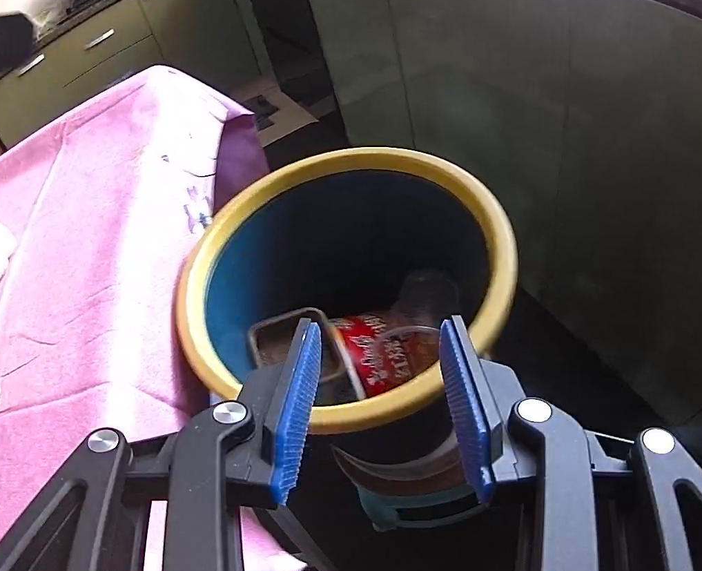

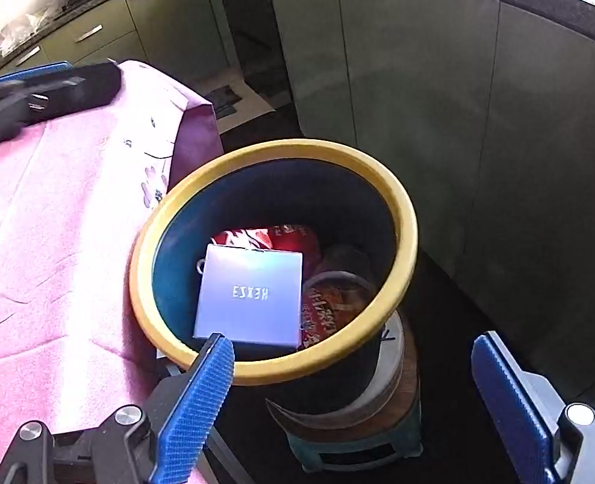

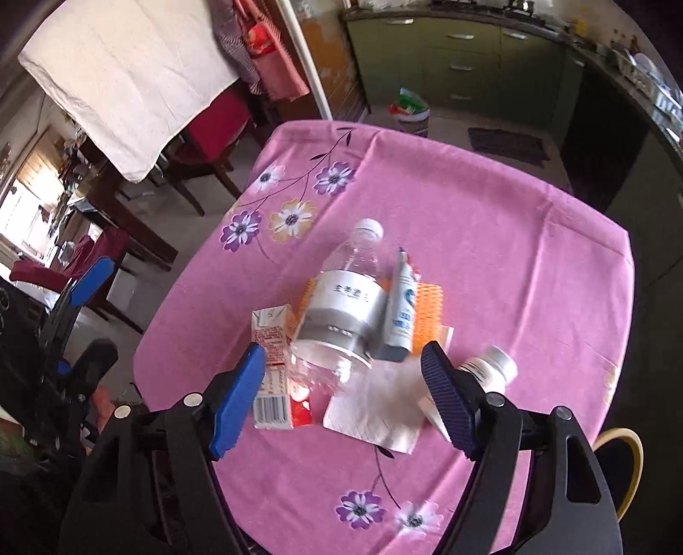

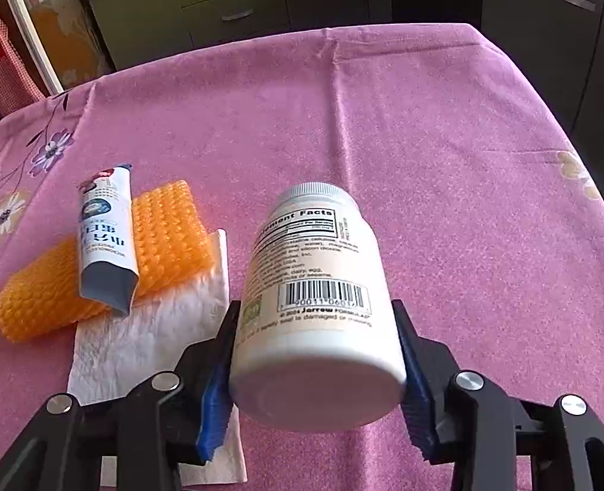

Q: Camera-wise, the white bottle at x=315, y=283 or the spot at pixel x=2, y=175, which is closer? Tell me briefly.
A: The white bottle at x=315, y=283 is closest.
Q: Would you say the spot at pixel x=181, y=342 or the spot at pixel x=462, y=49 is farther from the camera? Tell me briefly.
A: That's the spot at pixel x=462, y=49.
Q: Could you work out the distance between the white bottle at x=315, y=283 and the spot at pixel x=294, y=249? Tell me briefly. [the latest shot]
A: About 1.6 centimeters apart.
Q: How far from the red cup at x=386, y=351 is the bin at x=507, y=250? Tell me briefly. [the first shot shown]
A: I get 14.9 centimeters.
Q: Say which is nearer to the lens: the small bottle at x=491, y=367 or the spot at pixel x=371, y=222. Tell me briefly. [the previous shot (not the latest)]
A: The nearer one is the small bottle at x=491, y=367.
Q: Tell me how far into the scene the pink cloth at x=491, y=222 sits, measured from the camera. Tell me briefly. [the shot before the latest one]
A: It's about 27.7 centimeters away.
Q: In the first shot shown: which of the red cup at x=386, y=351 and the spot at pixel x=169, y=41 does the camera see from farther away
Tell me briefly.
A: The spot at pixel x=169, y=41, I'd say.
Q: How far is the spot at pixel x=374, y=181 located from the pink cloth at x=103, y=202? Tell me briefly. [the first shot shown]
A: I'd say 23.7 centimeters.
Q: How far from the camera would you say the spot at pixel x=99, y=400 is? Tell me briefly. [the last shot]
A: 14.6 centimeters or so.
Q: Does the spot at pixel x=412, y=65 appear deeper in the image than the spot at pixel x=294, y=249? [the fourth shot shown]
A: yes
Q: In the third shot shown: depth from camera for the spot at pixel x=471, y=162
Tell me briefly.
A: The depth is 29.5 centimeters.
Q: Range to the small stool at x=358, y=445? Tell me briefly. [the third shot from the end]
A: Roughly 50.3 centimeters.
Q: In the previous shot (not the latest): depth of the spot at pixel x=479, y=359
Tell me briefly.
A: 18.9 centimeters or so.
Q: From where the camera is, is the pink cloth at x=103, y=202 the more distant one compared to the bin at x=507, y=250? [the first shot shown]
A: yes
